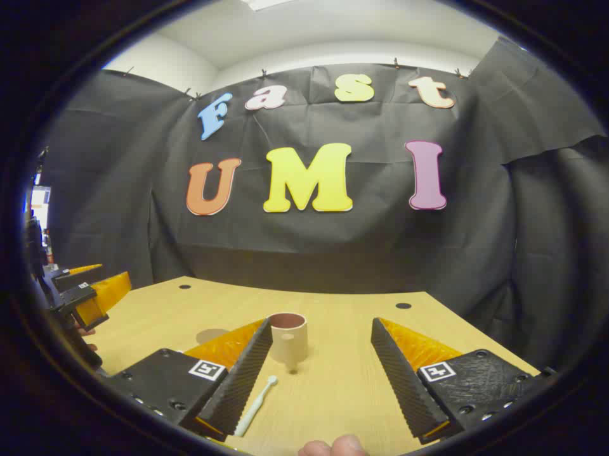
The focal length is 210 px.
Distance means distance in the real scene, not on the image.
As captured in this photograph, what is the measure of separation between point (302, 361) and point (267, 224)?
0.615m

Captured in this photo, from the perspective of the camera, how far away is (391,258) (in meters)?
0.689

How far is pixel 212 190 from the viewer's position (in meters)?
0.950

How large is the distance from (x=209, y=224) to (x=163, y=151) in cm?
80.9

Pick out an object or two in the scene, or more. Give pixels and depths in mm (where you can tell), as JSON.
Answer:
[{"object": "toothbrush", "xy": [251, 412]}, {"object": "cup", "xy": [287, 337], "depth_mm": 294}]

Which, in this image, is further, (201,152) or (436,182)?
(201,152)

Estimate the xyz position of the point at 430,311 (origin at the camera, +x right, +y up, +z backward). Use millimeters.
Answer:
(360, -279, -463)

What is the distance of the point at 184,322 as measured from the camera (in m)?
0.432

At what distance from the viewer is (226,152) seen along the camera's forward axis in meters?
0.969

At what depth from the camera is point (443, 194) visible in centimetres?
61.4

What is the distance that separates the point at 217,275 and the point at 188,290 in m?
0.184

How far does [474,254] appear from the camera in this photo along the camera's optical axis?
568 mm

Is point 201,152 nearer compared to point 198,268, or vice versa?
point 198,268

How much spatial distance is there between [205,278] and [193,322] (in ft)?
1.578

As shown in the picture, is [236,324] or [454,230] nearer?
[236,324]

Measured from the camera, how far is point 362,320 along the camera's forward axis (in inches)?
18.91

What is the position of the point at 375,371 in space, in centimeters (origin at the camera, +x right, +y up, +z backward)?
(11.5, -28.7, -25.7)

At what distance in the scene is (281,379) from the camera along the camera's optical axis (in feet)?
0.832
